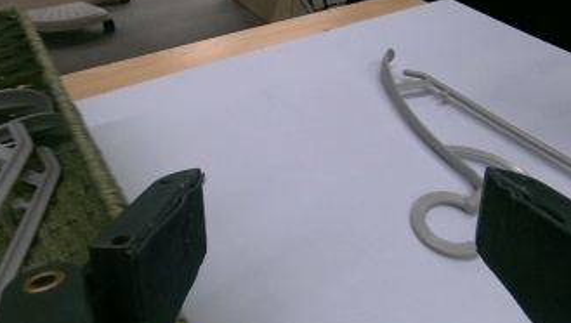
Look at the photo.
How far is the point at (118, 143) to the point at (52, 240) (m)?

Straight line: 0.115 m.

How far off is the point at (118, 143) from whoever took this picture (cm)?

Maybe 35.7 cm.

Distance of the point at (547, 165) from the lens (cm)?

The camera is 35.8 cm from the point at (547, 165).

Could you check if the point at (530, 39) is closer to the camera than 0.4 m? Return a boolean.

false

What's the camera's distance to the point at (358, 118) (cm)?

That's 39.9 cm.

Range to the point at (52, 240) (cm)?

I'd say 26.8 cm.

